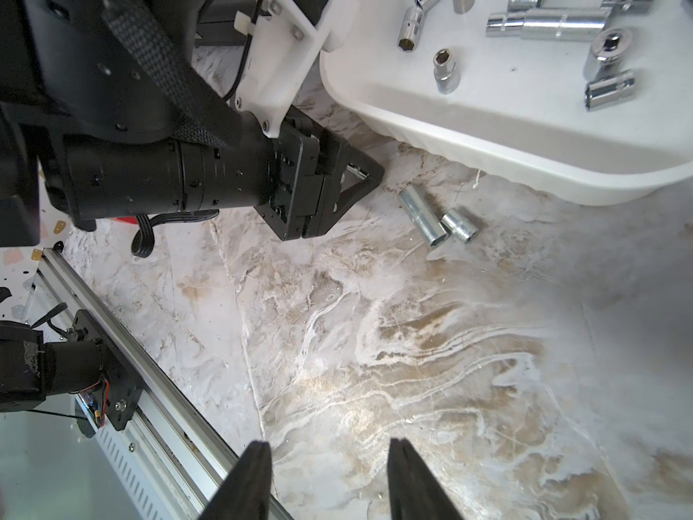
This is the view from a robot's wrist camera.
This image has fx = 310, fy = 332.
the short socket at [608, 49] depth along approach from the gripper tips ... 6.7 inches
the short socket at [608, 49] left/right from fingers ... right by 6.7 inches
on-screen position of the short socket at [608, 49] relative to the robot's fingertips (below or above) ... above
